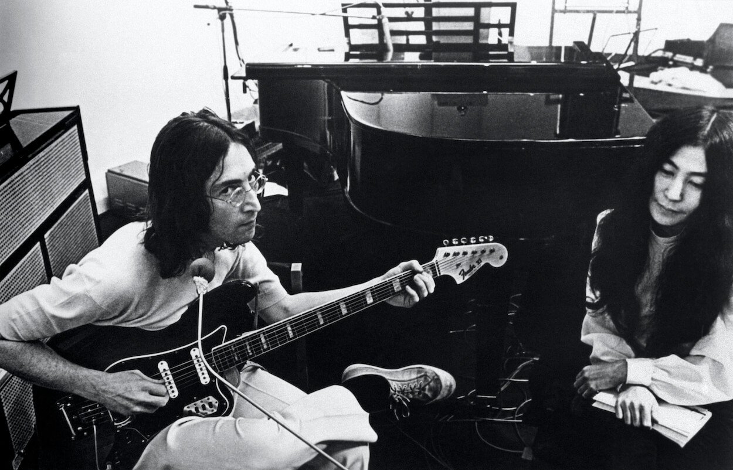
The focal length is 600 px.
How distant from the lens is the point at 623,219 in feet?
4.37

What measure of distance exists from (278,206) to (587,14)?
34.3 inches

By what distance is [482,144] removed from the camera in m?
1.62

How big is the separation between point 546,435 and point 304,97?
4.47 ft

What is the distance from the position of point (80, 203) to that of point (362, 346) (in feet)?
2.42

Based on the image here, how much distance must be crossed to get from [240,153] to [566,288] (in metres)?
0.83

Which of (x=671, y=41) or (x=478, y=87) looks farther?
(x=478, y=87)

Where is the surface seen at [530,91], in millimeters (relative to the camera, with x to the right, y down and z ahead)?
(574, -502, 2113)

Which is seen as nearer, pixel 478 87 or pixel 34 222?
pixel 34 222

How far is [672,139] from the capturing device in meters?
1.22

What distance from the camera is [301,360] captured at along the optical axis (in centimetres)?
140

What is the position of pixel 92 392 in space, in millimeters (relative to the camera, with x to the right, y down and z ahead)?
(-552, 317, 1217)

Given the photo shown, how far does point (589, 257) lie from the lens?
1.41m

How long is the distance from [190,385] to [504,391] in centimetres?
79

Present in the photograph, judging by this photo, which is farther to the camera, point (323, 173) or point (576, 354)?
point (323, 173)

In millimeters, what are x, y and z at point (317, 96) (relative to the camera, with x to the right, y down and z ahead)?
(-175, -496, 2158)

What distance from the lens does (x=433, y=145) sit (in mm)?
1637

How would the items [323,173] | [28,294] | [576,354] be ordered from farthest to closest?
1. [323,173]
2. [576,354]
3. [28,294]

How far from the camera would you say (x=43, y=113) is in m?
1.33

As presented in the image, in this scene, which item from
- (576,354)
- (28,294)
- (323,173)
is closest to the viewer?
(28,294)

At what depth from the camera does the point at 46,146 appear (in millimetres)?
1326

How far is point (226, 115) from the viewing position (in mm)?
1500

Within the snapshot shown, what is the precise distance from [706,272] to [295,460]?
0.96m
